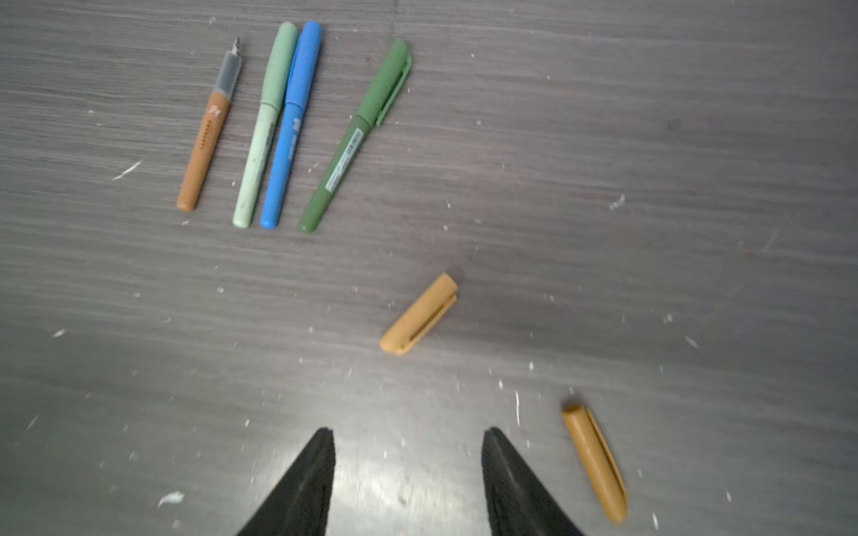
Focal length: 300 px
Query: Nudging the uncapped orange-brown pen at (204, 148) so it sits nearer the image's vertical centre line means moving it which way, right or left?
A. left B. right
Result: B
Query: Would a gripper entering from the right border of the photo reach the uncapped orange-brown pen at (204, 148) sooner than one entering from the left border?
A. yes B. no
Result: B
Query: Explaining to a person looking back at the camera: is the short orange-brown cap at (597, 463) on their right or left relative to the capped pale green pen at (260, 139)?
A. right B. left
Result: B
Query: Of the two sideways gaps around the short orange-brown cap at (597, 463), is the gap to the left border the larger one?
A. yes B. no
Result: A
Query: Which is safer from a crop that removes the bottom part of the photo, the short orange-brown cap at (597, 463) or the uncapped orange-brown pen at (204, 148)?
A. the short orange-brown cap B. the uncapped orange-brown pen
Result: B
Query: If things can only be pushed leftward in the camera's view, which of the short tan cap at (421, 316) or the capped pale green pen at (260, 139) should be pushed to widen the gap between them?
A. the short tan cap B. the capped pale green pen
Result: B
